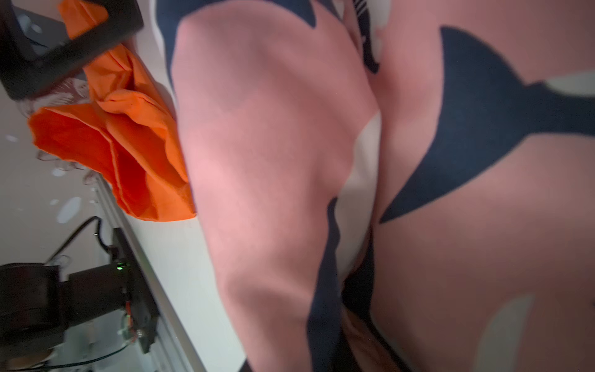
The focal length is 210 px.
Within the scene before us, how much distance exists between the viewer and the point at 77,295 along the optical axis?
0.26m

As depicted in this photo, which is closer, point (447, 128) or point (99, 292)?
point (447, 128)

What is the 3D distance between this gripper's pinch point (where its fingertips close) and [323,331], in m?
0.03

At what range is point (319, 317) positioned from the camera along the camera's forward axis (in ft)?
0.21

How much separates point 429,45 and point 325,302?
0.08 m

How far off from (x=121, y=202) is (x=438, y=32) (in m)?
0.32

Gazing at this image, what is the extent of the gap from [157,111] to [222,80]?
187mm

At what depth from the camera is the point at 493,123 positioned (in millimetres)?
58

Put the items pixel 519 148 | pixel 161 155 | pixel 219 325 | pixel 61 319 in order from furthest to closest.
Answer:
pixel 61 319 → pixel 161 155 → pixel 219 325 → pixel 519 148

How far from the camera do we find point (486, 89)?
5.8 cm

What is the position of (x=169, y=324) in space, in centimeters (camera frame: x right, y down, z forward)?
(-14.6, 14.8, 23.7)

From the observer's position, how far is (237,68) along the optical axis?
0.05 m

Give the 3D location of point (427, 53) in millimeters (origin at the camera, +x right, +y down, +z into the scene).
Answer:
(40, -37, 64)

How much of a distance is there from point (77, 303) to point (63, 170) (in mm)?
327

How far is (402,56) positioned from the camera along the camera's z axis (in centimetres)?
6.8

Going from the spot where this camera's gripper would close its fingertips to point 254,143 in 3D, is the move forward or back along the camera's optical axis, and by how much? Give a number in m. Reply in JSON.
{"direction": "back", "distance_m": 0.040}

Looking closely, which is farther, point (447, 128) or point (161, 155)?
point (161, 155)

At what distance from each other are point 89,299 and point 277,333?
34.0 cm

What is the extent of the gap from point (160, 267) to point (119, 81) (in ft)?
0.71

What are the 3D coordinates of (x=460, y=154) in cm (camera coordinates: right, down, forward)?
(4.9, -0.8, 6.3)

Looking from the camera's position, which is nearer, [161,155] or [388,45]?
[388,45]

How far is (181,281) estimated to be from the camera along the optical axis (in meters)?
0.21

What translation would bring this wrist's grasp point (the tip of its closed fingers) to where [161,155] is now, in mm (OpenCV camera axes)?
(-132, -77, 106)

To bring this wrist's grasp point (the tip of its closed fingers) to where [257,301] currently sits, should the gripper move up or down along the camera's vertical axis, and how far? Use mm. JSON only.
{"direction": "up", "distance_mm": 18}

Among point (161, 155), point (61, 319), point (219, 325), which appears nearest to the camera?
point (219, 325)

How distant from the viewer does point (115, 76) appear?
0.827ft

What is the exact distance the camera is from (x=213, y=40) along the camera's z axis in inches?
2.06
